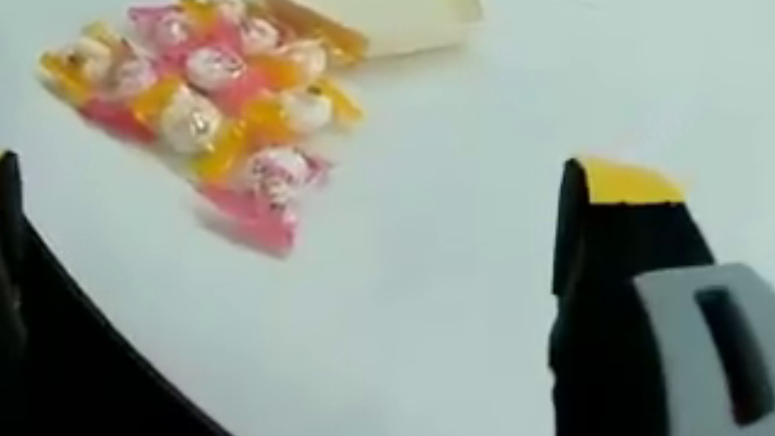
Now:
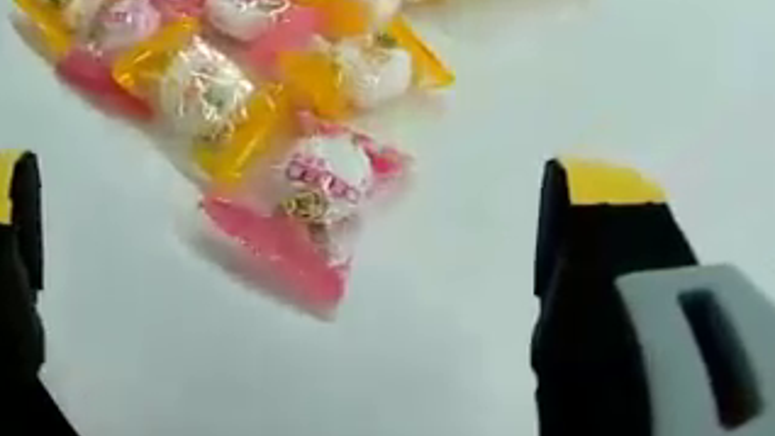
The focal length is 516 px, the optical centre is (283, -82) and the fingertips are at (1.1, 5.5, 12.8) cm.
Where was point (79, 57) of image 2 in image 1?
[97, 102]
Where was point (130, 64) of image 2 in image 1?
[140, 105]
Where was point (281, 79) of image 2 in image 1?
[243, 116]
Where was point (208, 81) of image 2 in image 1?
[196, 115]
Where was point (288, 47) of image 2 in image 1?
[245, 95]
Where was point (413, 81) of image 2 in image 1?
[333, 117]
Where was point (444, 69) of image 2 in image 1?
[356, 109]
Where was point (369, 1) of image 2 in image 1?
[302, 64]
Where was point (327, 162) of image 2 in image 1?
[278, 161]
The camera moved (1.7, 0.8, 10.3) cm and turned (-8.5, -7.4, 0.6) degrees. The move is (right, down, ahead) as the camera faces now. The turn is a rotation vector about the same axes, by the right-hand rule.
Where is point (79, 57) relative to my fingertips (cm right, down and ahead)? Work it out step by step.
Same point in image 1: (97, 102)
Lens distortion: large, but it mostly cancels out here
Corrected for the turn = (97, 102) rotated by (8.5, 7.4, -0.6) degrees = (177, 16)
Parallax in x = 177 - 79 = 98 px
Pixels from centre = 177 - 283 = -106 px
Depth = (focal length · move right - pixels from centre · move ahead) / parallax = (516 · 1.7 - (-106) · 10.3) / 98 = (877.2 - (-1091.8)) / 98 = 1969 / 98 = 20.1 cm
Right of the camera ≈ -8.7 cm
Down from the camera ≈ 5.9 cm
From the fingertips = (right, down, depth) - fingertips = (-8.7, 5.9, 20.1) - (1.1, 5.5, 12.8) = (-9.8, 0.4, 7.3) cm
Would the fingertips close on that exact spot? no
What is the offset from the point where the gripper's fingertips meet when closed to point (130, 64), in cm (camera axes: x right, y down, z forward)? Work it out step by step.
Same point in image 1: (140, 105)
Lens distortion: large, but it mostly cancels out here
Corrected for the turn = (140, 105) rotated by (8.5, 7.4, -0.6) degrees = (215, 20)
Parallax in x = 215 - 130 = 85 px
Pixels from centre = 215 - 283 = -68 px
Depth = (focal length · move right - pixels from centre · move ahead) / parallax = (516 · 1.7 - (-68) · 10.3) / 85 = (877.2 - (-700.4)) / 85 = 1577.6 / 85 = 18.6 cm
Right of the camera ≈ -5.9 cm
Down from the camera ≈ 5.6 cm
From the fingertips = (right, down, depth) - fingertips = (-5.9, 5.6, 18.6) - (1.1, 5.5, 12.8) = (-7.0, 0.1, 5.8) cm
Would the fingertips close on that exact spot? no
